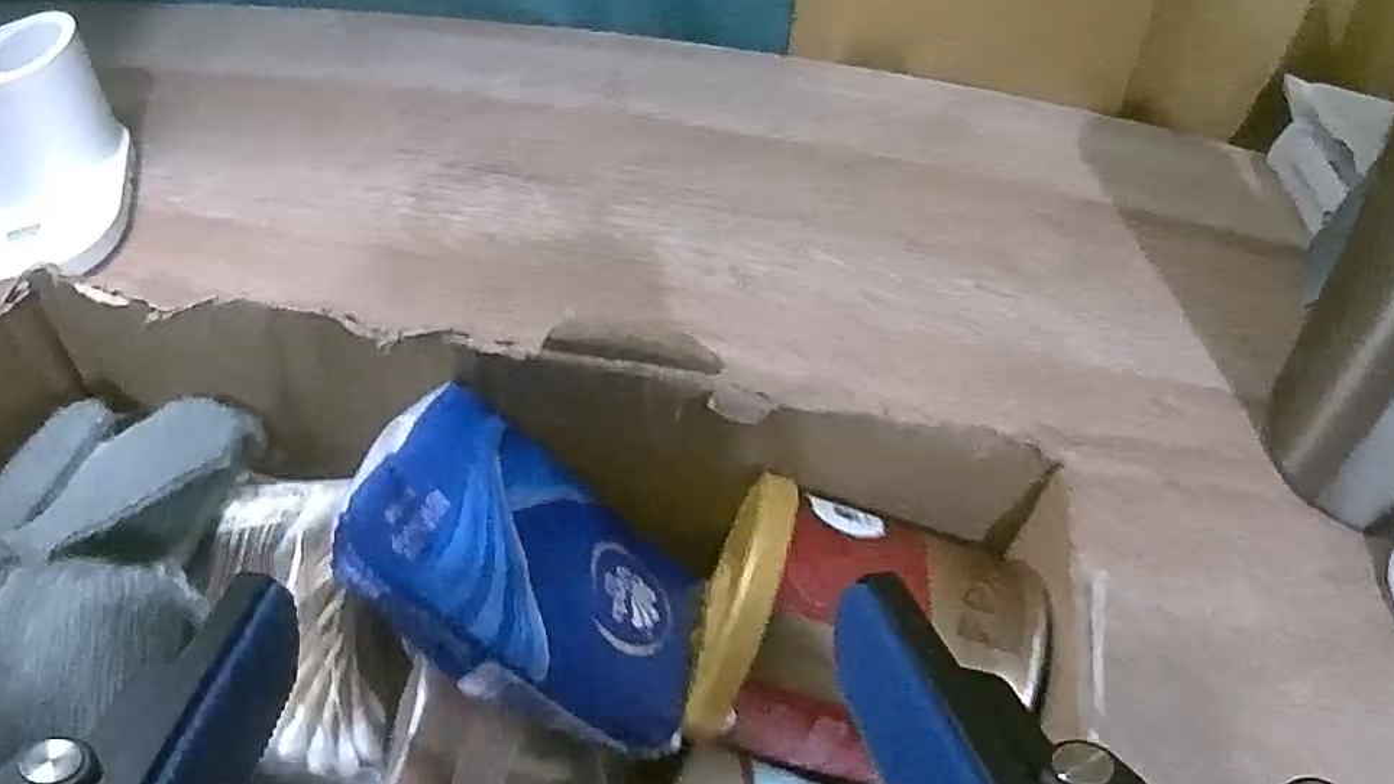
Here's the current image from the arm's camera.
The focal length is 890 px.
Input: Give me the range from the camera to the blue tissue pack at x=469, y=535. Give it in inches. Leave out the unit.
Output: 6.1
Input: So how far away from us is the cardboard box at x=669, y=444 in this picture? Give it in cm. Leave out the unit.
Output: 18.5
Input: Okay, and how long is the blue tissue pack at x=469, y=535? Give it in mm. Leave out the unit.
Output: 74
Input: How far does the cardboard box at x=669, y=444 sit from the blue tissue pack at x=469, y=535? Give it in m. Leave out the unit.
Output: 0.051
